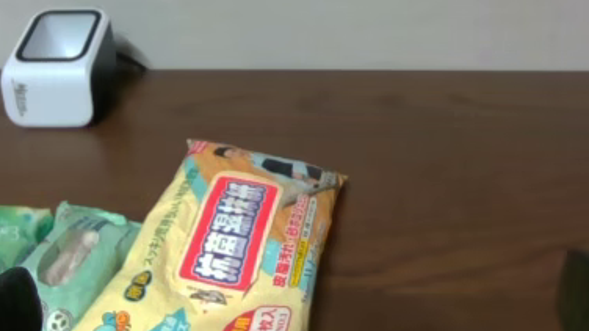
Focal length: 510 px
**Question:** How far across, left or right, is the packet near [3, 232] from the jaws (mm)?
**Answer:** 180 millimetres left

**Question:** Give the along-axis distance from the fingertip plane to the packet near [3, 232]. [mm]
**Answer:** 187 millimetres

